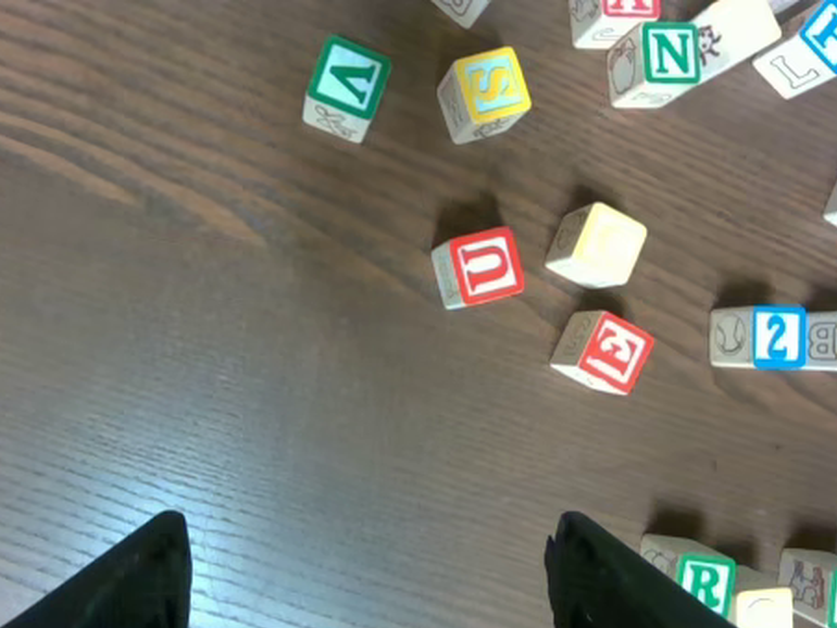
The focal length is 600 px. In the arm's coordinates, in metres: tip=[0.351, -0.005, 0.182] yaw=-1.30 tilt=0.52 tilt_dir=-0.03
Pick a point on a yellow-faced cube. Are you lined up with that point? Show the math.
Yellow-faced cube: pixel (597, 243)
Spot straight below the gripper: (294, 422)
Gap right in the picture ≈ 0.134 m
Gap up in the picture ≈ 0.084 m
Picture right, in the arm's axes = (cos(yaw), sin(yaw)) = (cos(-1.30), sin(-1.30)) = (0.267, -0.964)
Picture up, in the arm's axes = (-sin(yaw), cos(yaw)) = (0.964, 0.267)
Move = gap right × picture right + gap up × picture up = 0.134 × (0.267, -0.964) + 0.084 × (0.964, 0.267) = (0.117, -0.107) m
Goal = tip + move = (0.351, -0.005) + (0.117, -0.107) = (0.468, -0.112) m
Distance to move = √(0.117² + (-0.107)²) = 0.159 m
Lined up (within 0.02 m)? 0.159 ≥ 0.02, so no
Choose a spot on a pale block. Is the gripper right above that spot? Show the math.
Pale block: pixel (836, 586)
Spot straight below the gripper: (294, 422)
Gap right in the picture ≈ 0.261 m
Gap up in the picture ≈ -0.079 m
Picture right, in the arm's axes = (cos(yaw), sin(yaw)) = (cos(-1.30), sin(-1.30)) = (0.267, -0.964)
Picture up, in the arm's axes = (-sin(yaw), cos(yaw)) = (0.964, 0.267)
Move = gap right × picture right + gap up × picture up = 0.261 × (0.267, -0.964) + (-0.079) × (0.964, 0.267) = (-0.006, -0.273) m
Goal = tip + move = (0.351, -0.005) + (-0.006, -0.273) = (0.345, -0.278) m
Distance to move = √((-0.006)² + (-0.273)²) = 0.273 m
Lined up (within 0.02 m)? 0.273 ≥ 0.02, so no
